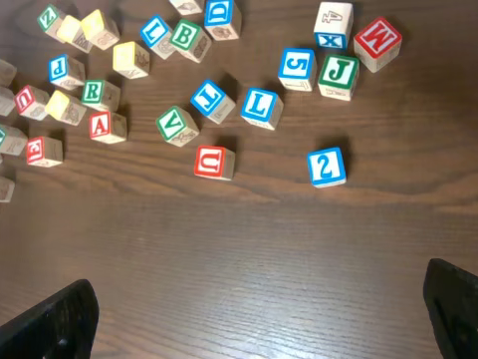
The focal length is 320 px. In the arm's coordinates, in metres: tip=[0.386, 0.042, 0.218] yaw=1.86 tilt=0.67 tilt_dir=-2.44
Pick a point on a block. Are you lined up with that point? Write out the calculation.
Block: at (378, 39)
Where the gripper would land if lowered straight down: (322, 254)
Offset right in the image: about 0.060 m
Offset up in the image: about 0.187 m
Image right, in the arm's axes = (cos(yaw), sin(yaw)) = (cos(1.86), sin(1.86)) = (-0.285, 0.958)
Image up, in the arm's axes = (-sin(yaw), cos(yaw)) = (-0.958, -0.285)
Move = offset right * image right + offset up * image up = 0.060 * (-0.285, 0.958) + 0.187 * (-0.958, -0.285) = (-0.196, 0.004) m
Target = tip + move = (0.386, 0.042) + (-0.196, 0.004) = (0.190, 0.046) m
Length of the move = sqrt((-0.196)^2 + 0.004^2) = 0.196 m
Lined up (within 0.02 m)? 0.196 >= 0.02, so no
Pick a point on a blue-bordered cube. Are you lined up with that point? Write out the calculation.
Blue-bordered cube: at (297, 71)
Where the gripper would land if lowered straight down: (322, 254)
Offset right in the image: about -0.012 m
Offset up in the image: about 0.169 m
Image right, in the arm's axes = (cos(yaw), sin(yaw)) = (cos(1.86), sin(1.86)) = (-0.285, 0.958)
Image up, in the arm's axes = (-sin(yaw), cos(yaw)) = (-0.958, -0.285)
Move = offset right * image right + offset up * image up = -0.012 * (-0.285, 0.958) + 0.169 * (-0.958, -0.285) = (-0.158, -0.060) m
Target = tip + move = (0.386, 0.042) + (-0.158, -0.060) = (0.228, -0.018) m
Length of the move = sqrt((-0.158)^2 + (-0.060)^2) = 0.169 m
Lined up (within 0.02 m)? 0.169 >= 0.02, so no
